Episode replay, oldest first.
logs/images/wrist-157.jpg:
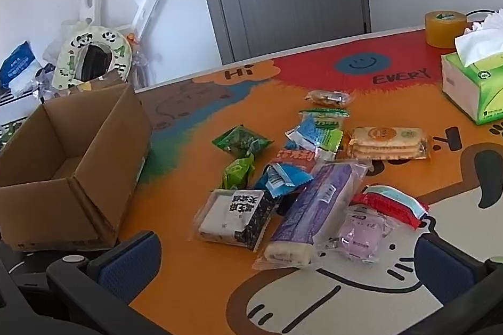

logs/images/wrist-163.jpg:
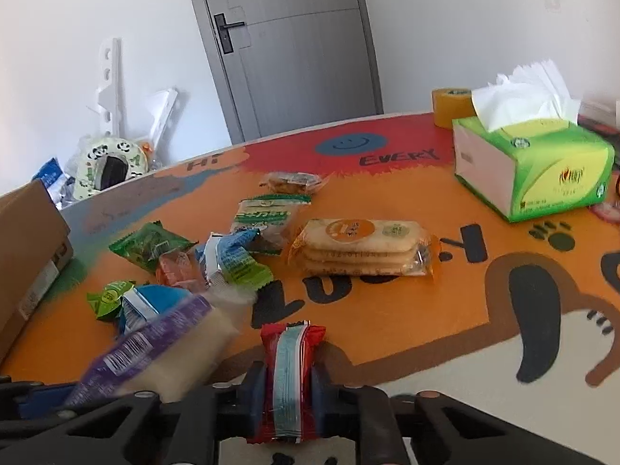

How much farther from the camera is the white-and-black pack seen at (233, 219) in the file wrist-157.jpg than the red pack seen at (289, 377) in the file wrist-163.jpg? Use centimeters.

22.8 centimetres.

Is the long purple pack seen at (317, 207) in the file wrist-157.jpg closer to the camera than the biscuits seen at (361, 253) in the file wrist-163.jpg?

No.

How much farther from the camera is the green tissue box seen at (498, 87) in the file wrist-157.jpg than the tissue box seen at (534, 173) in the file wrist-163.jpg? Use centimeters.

21.9 centimetres.

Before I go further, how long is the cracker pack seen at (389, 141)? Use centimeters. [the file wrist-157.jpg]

8.6 centimetres.

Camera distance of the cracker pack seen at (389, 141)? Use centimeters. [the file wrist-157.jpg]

41.2 centimetres.

